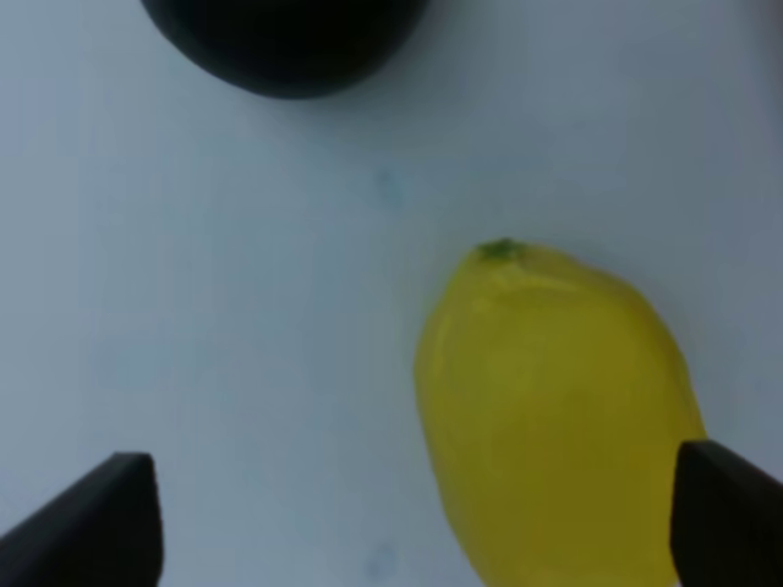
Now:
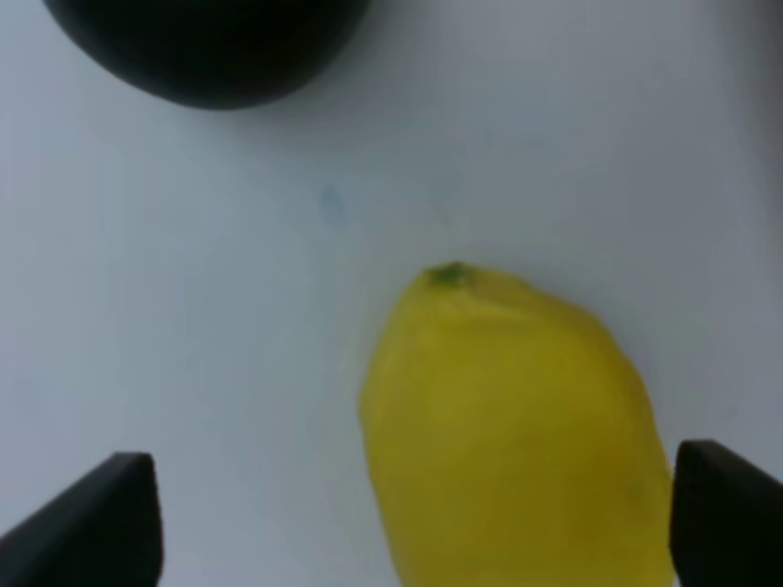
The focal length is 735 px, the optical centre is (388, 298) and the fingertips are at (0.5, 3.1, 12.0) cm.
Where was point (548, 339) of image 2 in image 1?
[592, 307]
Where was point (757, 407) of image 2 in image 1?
out of view
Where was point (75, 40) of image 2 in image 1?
[167, 36]
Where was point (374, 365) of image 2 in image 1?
[427, 336]
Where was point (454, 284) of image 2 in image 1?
[505, 258]
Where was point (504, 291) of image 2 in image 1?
[551, 265]
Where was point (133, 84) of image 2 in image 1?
[215, 75]
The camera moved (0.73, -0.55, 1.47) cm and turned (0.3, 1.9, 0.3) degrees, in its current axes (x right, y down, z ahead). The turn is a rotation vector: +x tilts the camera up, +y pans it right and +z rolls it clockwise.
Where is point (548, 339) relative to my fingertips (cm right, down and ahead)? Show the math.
Match in image 1: (592, 307)
Lens distortion: small
Corrected for the turn = (592, 307) rotated by (-0.3, -1.9, -0.3) degrees = (566, 310)
Shift in y = 310 - 339 = -29 px
Pixels from centre = 310 - 298 = 12 px
Depth = (focal length * move down - pixels from centre * move ahead) / shift = (735 * (-0.55) - 12 * 1.47) / (-29) = (-404.25 - 17.64) / (-29) = -421.89 / (-29) = 14.5 cm
Right of the camera = (x - centre x) * depth / focal length = (548 - 388) * 14.5 / 735 = 3.2 cm
Down from the camera = (y - centre y) * depth / focal length = (339 - 298) * 14.5 / 735 = 0.8 cm
Offset = (right, down, depth) - fingertips = (3.2, 0.8, 14.5) - (0.5, 3.1, 12.0) = (2.7, -2.3, 2.5) cm
Is that point where the fingertips would close? no
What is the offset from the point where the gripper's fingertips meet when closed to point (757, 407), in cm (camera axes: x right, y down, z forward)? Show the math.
Match in image 1: out of view, so can't triangulate
Depth: about 20.7 cm
Right of the camera = (x - centre x) * depth / focal length = (757 - 388) * 20.7 / 735 = 10.4 cm
Down from the camera = (y - centre y) * depth / focal length = (407 - 298) * 20.7 / 735 = 3.1 cm
Offset = (right, down, depth) - fingertips = (10.4, 3.1, 20.7) - (0.5, 3.1, 12.0) = (9.9, 0.0, 8.7) cm
Is that point where the fingertips would close? no
